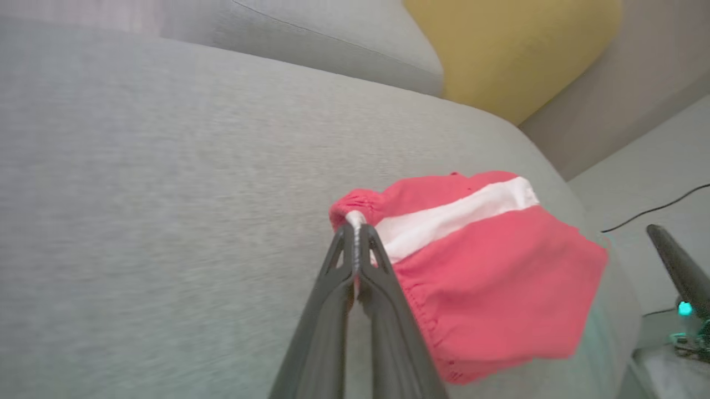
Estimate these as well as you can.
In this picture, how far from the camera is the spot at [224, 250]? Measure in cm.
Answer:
Estimated at 14.9 cm.
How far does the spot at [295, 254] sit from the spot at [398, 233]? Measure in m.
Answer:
The distance is about 0.065 m.
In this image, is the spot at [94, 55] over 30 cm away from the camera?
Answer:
no
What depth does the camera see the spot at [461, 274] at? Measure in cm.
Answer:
It's 15.0 cm away.
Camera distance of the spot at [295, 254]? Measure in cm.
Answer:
16.7 cm or so.
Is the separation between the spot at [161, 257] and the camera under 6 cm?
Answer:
no
